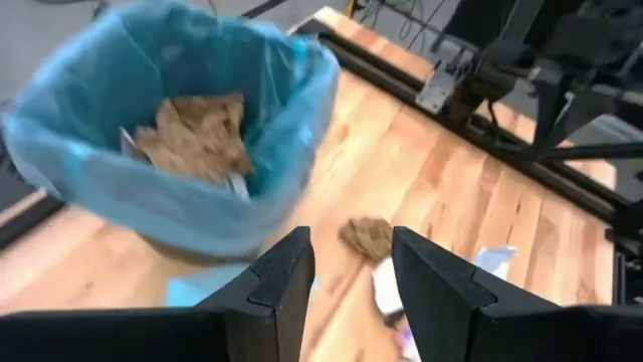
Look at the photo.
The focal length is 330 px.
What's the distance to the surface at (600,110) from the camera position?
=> From where the picture was taken, the surface at (600,110) is about 11.9 in away.
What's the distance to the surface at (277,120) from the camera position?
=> From where the picture was taken, the surface at (277,120) is about 13.3 in away.
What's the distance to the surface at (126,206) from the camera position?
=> From where the picture was taken, the surface at (126,206) is about 8.9 in away.
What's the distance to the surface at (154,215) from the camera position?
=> From where the picture was taken, the surface at (154,215) is about 9.1 in away.
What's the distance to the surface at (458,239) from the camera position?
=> From where the picture was taken, the surface at (458,239) is about 20.4 in away.
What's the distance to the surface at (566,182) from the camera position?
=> From where the picture was taken, the surface at (566,182) is about 24.8 in away.
